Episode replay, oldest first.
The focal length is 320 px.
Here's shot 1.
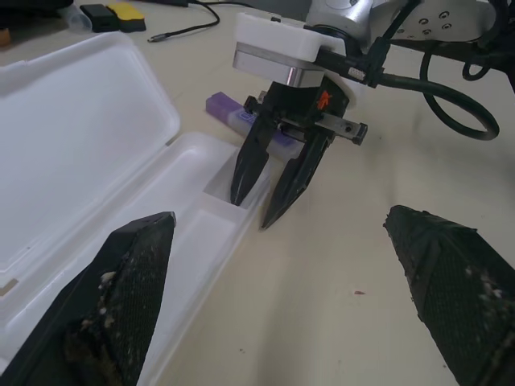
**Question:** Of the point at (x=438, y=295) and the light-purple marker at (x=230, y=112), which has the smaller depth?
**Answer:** the point at (x=438, y=295)

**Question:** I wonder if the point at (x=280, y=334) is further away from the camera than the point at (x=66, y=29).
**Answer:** no

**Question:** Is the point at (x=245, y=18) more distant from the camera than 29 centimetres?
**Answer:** no

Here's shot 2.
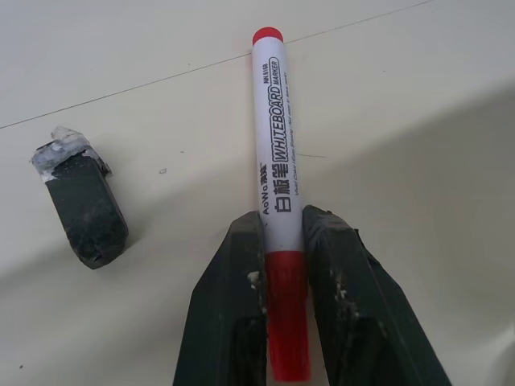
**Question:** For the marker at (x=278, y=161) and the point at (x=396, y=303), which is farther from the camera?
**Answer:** the marker at (x=278, y=161)

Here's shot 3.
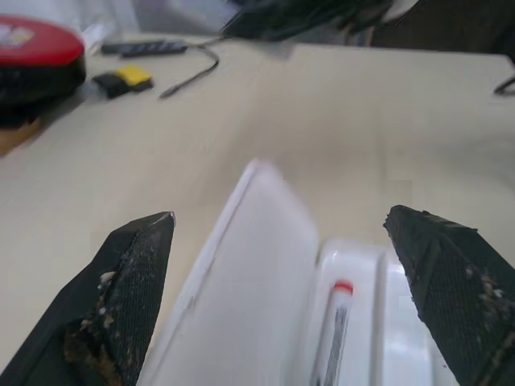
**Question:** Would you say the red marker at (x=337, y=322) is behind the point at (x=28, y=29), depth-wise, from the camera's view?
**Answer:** no

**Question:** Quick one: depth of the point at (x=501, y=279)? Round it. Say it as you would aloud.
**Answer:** six centimetres

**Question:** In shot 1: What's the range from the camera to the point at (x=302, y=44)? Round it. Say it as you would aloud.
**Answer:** fourteen centimetres

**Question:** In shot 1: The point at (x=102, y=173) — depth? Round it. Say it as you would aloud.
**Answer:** twenty-two centimetres

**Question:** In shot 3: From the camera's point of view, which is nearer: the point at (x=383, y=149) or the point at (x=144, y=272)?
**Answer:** the point at (x=144, y=272)

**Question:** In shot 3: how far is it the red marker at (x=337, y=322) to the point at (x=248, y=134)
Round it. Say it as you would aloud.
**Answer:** twenty-four centimetres

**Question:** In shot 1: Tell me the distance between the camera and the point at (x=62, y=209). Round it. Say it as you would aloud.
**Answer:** nineteen centimetres

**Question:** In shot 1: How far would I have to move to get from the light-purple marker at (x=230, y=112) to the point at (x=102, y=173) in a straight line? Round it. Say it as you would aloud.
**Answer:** thirteen centimetres

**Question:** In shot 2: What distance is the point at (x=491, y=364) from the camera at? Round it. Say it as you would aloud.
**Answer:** nine centimetres

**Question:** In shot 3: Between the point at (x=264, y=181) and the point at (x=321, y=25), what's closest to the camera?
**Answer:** the point at (x=321, y=25)

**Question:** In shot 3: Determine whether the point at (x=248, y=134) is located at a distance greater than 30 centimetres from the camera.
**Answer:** yes

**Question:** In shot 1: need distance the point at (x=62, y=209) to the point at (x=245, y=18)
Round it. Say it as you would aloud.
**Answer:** fifteen centimetres

